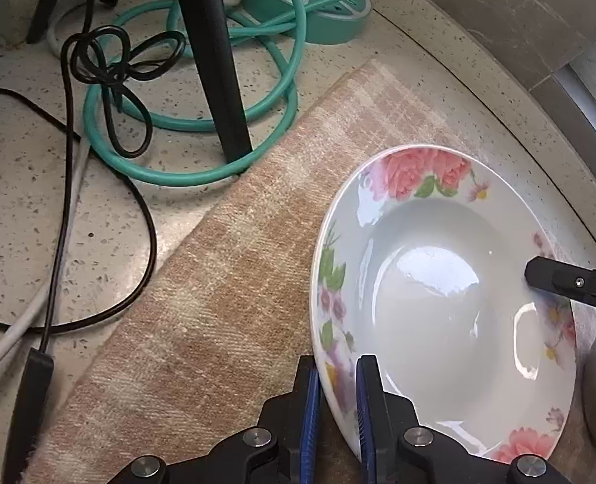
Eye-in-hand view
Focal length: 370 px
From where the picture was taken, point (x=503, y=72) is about 0.308 meters away.
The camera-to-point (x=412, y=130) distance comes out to 0.224 meters.
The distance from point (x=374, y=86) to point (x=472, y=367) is 0.181 meters.
